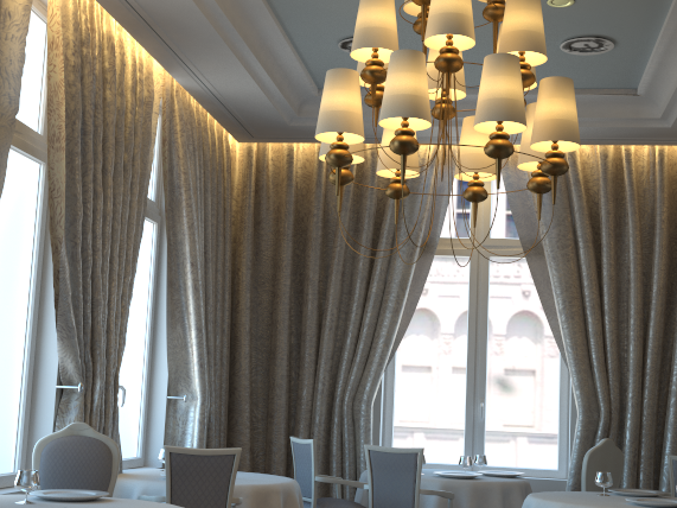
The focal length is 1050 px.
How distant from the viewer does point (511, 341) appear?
55.9 feet

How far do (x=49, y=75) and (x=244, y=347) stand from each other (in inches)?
172

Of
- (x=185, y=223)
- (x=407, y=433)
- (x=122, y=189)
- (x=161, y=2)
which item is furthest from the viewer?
(x=407, y=433)

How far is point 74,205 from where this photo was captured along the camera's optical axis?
710 cm

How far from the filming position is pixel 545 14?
25.5 feet

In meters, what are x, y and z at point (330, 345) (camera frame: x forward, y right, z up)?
(10.45, -0.08, -0.91)

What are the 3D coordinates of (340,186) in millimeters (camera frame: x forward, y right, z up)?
(5883, 14, 374)

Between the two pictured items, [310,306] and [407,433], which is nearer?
[310,306]

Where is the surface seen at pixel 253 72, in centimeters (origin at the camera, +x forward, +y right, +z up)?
(875, -71, 150)

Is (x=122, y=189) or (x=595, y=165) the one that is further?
(x=595, y=165)

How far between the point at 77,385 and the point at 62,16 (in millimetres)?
2510

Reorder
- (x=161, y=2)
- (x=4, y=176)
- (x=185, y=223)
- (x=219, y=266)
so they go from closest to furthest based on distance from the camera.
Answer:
(x=4, y=176)
(x=161, y=2)
(x=185, y=223)
(x=219, y=266)

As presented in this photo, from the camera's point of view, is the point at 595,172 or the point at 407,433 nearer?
the point at 595,172

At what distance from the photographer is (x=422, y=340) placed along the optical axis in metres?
17.3

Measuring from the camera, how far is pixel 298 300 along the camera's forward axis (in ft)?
35.7

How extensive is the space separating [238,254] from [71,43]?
4042 mm

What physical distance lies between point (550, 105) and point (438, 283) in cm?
1208

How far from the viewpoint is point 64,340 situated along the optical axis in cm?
707

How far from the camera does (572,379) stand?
1000 cm

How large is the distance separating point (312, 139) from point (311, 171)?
0.42m

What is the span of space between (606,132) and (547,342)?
7.53 m

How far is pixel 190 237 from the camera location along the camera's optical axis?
30.3 ft

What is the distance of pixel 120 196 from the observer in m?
7.73
